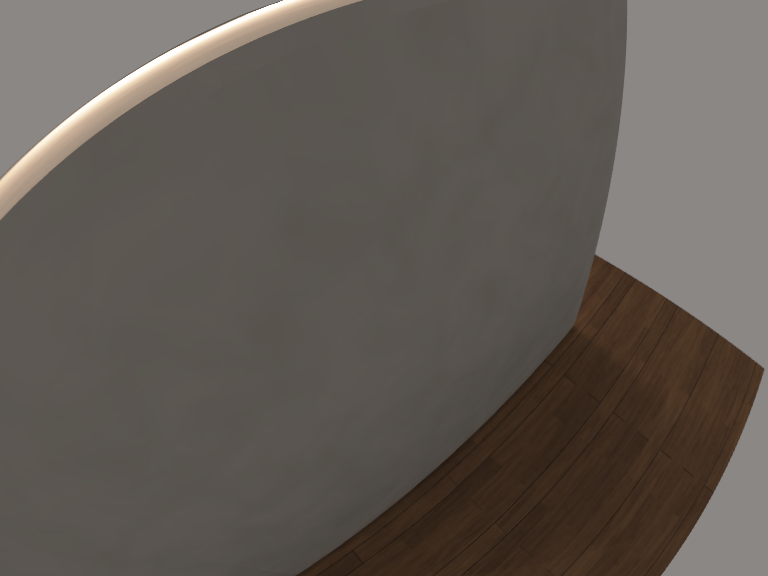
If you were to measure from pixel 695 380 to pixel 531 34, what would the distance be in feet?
10.07

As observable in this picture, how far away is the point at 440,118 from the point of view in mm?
834

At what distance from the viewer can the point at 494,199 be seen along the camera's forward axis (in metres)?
1.16

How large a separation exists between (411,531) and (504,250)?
208.7cm

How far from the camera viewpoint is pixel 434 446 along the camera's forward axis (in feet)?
7.10

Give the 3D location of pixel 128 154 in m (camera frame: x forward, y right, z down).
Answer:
(0.462, -0.402, -0.210)

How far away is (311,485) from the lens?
1.42m

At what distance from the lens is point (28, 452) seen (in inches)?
20.46

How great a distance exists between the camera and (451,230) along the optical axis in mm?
1097

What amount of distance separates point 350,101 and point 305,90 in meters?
0.10

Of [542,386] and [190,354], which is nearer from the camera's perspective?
[190,354]

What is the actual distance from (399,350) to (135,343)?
852 millimetres

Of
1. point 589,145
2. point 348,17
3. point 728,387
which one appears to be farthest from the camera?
point 728,387

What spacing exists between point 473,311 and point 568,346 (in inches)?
74.85

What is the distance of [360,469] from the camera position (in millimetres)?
1639

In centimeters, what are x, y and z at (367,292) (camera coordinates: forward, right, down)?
(100.1, -4.5, 1.2)

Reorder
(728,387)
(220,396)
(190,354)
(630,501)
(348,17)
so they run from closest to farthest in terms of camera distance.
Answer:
(348,17) < (190,354) < (220,396) < (630,501) < (728,387)

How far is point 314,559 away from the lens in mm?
2134

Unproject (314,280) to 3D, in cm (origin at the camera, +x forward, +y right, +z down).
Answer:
(85.9, -16.3, -1.8)

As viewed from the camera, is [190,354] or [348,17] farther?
[190,354]

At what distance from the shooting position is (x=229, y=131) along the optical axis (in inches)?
21.86

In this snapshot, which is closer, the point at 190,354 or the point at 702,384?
the point at 190,354

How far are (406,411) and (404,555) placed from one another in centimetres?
144.3
